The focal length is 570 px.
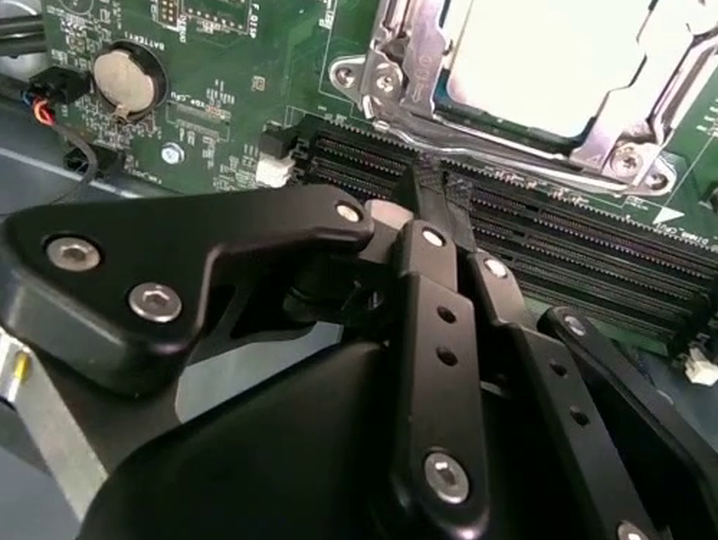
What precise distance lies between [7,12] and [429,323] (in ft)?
0.64

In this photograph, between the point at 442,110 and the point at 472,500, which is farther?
the point at 442,110

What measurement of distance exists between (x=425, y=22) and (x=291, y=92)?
4.8 centimetres

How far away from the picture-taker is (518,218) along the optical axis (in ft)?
0.58

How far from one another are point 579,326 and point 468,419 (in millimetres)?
57

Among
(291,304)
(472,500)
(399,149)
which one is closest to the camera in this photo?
(472,500)

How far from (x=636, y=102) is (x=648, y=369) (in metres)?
0.10

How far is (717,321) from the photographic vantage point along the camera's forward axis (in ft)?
0.55

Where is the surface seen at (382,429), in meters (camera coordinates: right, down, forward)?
(0.003, 0.020, 0.072)

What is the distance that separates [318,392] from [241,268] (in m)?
0.03

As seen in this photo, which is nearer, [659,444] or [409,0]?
[659,444]

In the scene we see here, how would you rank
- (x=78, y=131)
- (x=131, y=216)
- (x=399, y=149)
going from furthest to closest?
(x=78, y=131) → (x=399, y=149) → (x=131, y=216)

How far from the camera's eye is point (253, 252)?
0.09 meters

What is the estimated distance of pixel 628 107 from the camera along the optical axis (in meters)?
0.14

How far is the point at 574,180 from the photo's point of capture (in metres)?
0.16

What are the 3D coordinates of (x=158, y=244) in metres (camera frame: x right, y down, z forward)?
(-0.028, -0.004, 0.082)

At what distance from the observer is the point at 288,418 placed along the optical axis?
71 millimetres

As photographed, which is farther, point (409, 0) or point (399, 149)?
point (399, 149)

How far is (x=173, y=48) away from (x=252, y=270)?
0.11 m

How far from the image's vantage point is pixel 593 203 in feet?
0.55

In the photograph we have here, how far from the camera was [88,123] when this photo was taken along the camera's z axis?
196 mm

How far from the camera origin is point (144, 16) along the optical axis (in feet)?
0.54

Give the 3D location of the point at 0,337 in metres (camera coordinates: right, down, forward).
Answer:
(-0.045, 0.008, 0.073)
